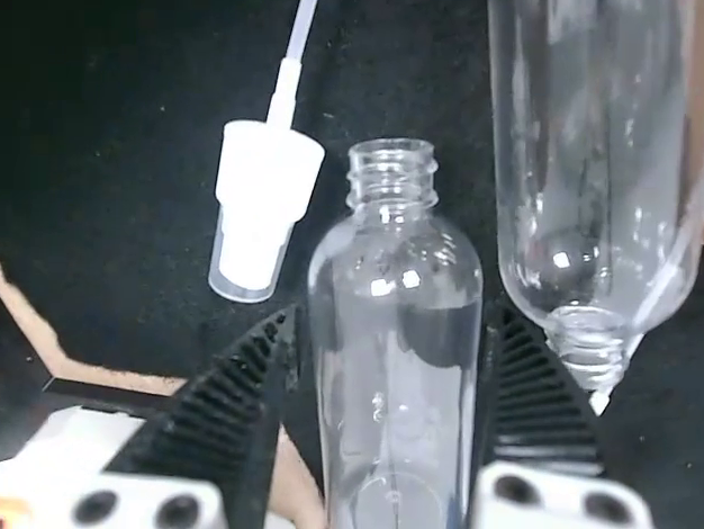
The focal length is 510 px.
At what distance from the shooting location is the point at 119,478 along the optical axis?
0.261ft

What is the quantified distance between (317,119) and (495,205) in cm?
5.1

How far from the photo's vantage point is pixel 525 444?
8.6 centimetres

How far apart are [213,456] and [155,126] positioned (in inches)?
3.06

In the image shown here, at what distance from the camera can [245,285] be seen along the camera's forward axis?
0.127 meters

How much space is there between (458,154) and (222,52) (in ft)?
0.199

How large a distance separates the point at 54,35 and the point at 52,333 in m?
0.080

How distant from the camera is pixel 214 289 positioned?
140 mm

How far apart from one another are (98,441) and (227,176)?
0.086m

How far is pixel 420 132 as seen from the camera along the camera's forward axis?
124 mm

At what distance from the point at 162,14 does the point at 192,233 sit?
0.170 feet

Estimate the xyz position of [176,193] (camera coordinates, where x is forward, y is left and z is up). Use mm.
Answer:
(130, 45, 18)

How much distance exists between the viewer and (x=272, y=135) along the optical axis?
0.356ft

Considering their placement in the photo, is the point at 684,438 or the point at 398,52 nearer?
the point at 398,52

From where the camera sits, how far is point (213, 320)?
0.145 metres

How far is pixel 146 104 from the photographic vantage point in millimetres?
121

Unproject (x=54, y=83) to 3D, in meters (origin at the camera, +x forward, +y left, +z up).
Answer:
(0.119, 0.069, 0.042)

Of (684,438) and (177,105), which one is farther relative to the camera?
(684,438)

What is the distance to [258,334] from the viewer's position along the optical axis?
0.114 metres

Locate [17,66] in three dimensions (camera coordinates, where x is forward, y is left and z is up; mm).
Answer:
(118, 77, 45)
